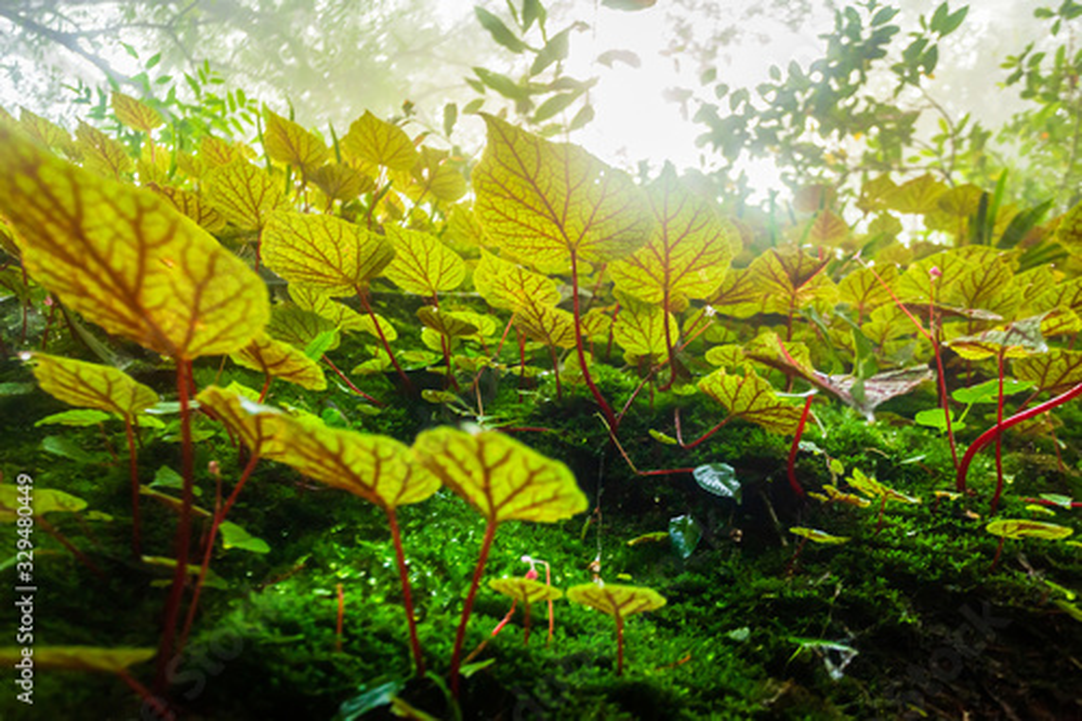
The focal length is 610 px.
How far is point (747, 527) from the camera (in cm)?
25.3
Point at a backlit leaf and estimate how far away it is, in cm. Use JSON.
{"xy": [555, 200], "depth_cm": 20.2}
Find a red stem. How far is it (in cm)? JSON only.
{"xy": [180, 533], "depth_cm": 14.0}
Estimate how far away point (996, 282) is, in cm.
27.8
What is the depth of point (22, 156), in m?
0.106
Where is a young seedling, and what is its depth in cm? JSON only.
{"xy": [496, 492], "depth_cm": 12.7}
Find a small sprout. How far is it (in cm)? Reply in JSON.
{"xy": [617, 605], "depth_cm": 15.2}
